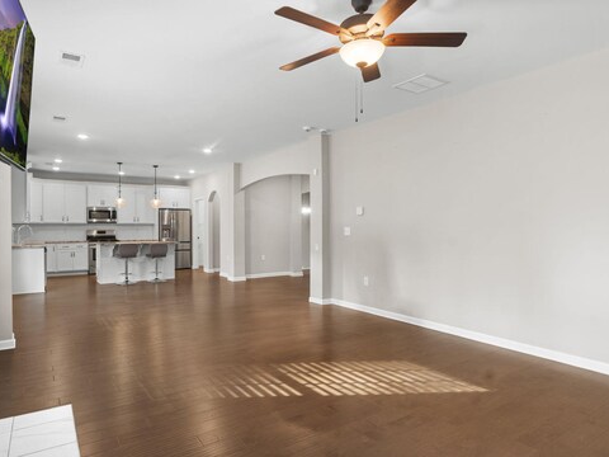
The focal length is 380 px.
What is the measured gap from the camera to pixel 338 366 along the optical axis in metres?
3.41

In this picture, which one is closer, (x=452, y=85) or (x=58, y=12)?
(x=58, y=12)

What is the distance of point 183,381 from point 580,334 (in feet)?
11.3

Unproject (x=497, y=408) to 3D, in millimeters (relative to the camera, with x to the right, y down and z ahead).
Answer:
(1300, 1217, 2687)

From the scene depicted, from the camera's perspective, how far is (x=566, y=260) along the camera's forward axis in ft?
11.9

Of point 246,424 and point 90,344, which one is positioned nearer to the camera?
point 246,424

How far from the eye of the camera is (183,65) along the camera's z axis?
3.36m

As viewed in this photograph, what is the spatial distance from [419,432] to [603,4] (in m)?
3.07

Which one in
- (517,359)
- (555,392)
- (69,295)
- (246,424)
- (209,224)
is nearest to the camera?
(246,424)

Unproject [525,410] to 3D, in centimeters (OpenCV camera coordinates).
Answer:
(147, 122, 267)

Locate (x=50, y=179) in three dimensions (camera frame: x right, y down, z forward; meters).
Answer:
(-6.50, -1.25, 9.20)

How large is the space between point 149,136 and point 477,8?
16.1ft

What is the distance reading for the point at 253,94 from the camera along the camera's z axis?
13.7 ft

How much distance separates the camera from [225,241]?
911 cm

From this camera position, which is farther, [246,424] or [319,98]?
[319,98]

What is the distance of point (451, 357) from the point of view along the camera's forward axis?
12.2 feet

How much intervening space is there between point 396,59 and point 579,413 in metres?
3.00

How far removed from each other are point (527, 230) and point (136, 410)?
3788 mm

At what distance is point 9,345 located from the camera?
11.9ft

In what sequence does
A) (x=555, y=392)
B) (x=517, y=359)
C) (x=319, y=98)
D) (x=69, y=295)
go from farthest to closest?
(x=69, y=295), (x=319, y=98), (x=517, y=359), (x=555, y=392)

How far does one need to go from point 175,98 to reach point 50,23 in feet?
5.44

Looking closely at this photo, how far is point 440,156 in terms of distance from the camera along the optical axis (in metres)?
4.65

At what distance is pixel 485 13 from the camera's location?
2.76 m
